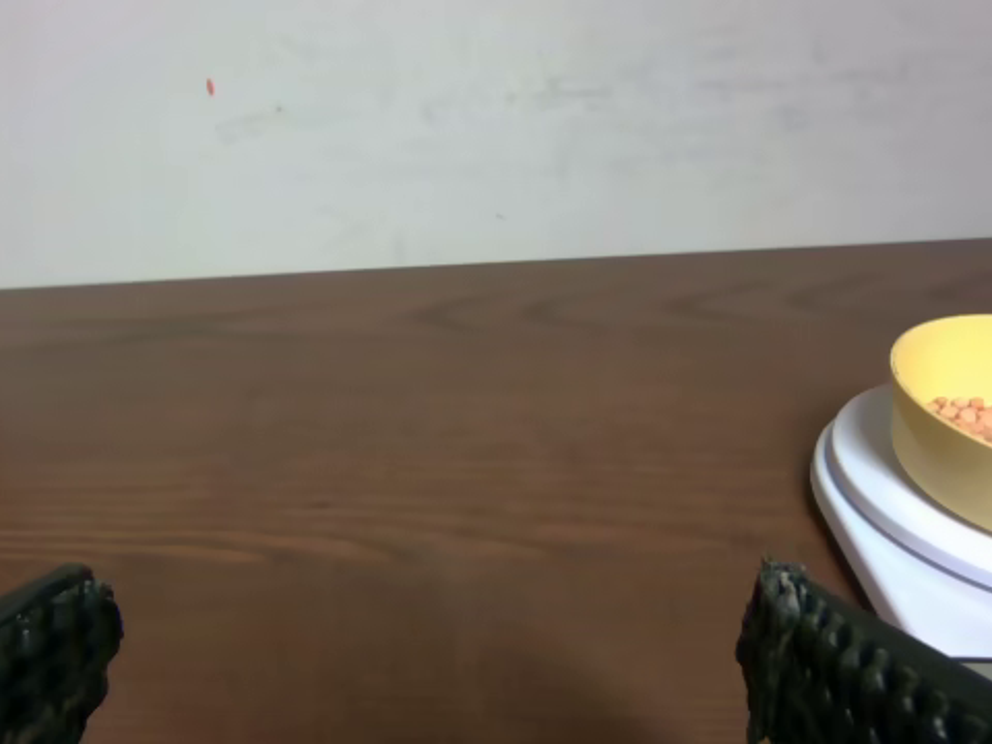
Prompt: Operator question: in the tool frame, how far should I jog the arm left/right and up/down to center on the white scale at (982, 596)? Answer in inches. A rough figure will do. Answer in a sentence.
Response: Move the gripper 8 inches right and 4 inches down.

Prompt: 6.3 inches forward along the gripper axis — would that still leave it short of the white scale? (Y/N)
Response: N

